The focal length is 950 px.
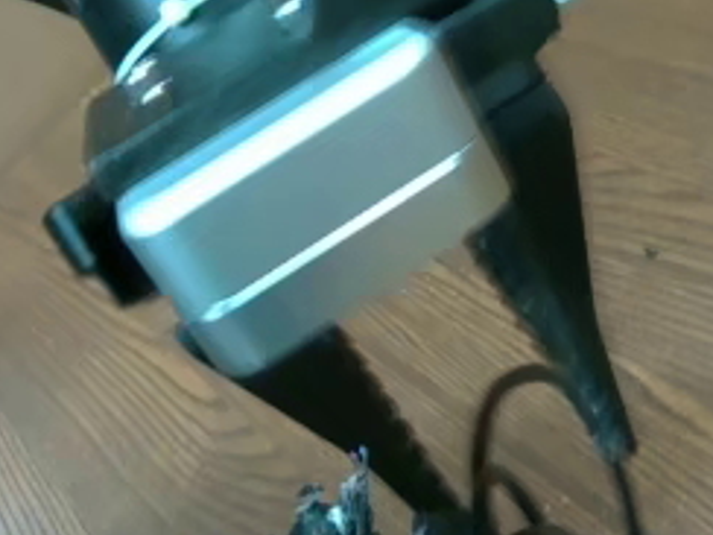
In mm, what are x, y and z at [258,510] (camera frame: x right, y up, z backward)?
(-59, -147, -591)

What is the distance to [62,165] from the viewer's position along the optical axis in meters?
0.937

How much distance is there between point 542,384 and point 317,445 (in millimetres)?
147

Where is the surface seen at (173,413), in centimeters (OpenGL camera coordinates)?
(-12.5, -10.0, -67.0)

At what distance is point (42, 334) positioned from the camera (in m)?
0.789

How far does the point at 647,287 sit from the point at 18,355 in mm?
504

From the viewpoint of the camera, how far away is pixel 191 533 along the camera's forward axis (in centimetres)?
60.3

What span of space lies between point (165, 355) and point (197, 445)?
91 millimetres

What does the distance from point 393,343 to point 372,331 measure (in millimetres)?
20

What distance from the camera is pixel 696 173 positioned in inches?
23.23

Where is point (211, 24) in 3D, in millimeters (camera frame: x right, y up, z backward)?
(-26, 44, -171)

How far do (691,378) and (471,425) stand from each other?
127 millimetres

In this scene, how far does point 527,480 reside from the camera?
0.521m

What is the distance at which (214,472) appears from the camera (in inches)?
24.55

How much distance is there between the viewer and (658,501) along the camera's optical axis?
1.579ft

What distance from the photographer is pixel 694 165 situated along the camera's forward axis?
594 millimetres

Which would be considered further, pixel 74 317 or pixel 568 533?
pixel 74 317

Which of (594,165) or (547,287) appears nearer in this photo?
(547,287)

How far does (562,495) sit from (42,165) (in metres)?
0.653

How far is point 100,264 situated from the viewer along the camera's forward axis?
0.553 ft

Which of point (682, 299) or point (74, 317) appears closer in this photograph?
point (682, 299)

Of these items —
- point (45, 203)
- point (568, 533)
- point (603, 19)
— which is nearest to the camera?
point (568, 533)

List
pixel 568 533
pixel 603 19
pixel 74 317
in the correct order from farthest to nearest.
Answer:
pixel 74 317, pixel 603 19, pixel 568 533
